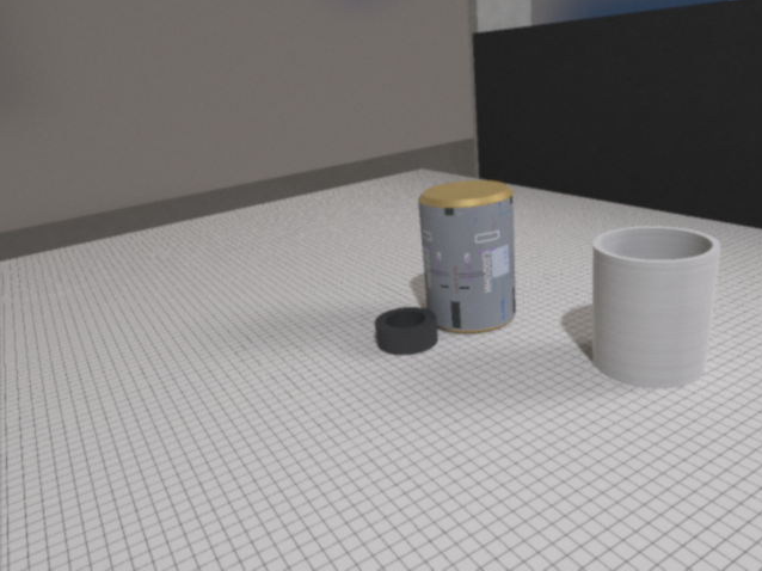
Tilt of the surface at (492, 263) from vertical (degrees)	0
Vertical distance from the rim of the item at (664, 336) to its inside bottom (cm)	8.4
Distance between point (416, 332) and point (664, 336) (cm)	17.1
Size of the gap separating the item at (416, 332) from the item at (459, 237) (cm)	0.4
